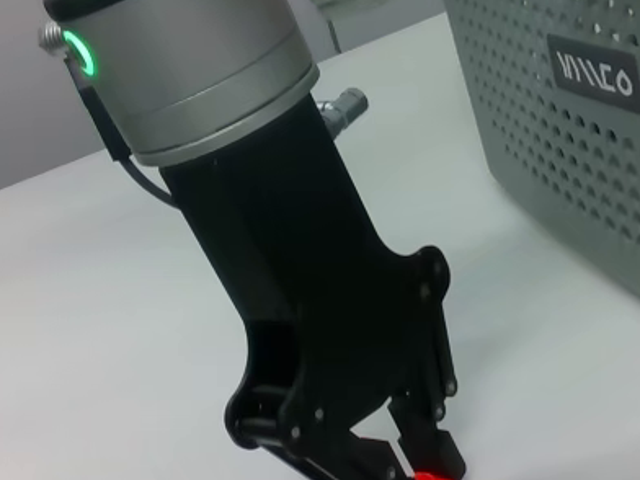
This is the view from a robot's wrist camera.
- Range to pixel (15, 162) in millimetres? No need to be exact. Return JSON.
- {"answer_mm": 867}
- Is the dark label at (595, 74) at a shallower depth than pixel (190, 381)? Return JSON.
- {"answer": true}
- Depth reading at pixel (609, 61) in millimetres? No need to be exact. Return JSON.
- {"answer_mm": 332}
- What is the distance between the camera and pixel (33, 53) in millimetres? No need to be exact. Return JSON.
- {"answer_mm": 827}
- Camera distance of pixel (105, 296) in millimetres? No need to be exact. Return JSON.
- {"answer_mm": 541}
- Can you tell me which is farther away, pixel (12, 100) or pixel (90, 338)? Return JSON.
- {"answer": "pixel (12, 100)"}
- Straight-line distance, the dark label at (595, 74) to pixel (33, 53) in millimetres? No need to be exact. Return JSON.
- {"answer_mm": 594}
